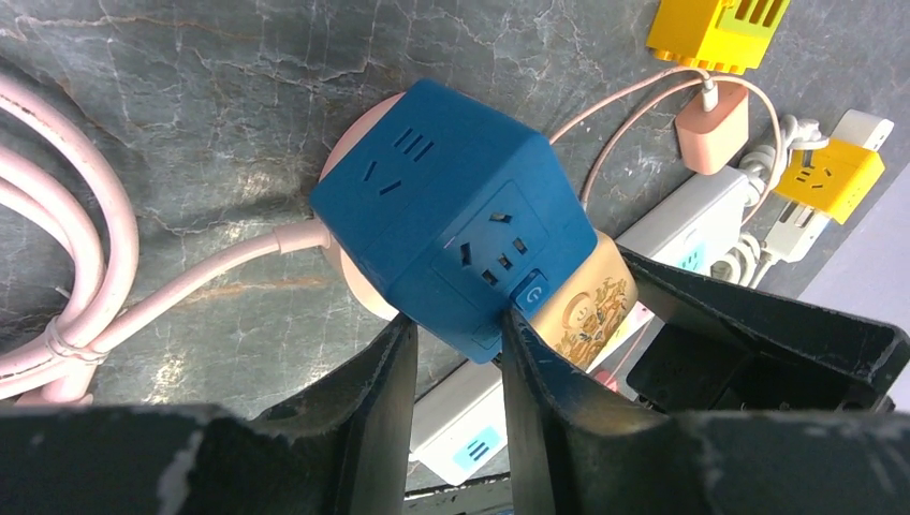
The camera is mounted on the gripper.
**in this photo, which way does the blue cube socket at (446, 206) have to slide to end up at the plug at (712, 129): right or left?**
right

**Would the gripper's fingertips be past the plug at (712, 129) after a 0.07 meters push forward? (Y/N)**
N

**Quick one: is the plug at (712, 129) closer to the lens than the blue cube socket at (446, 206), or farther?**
farther

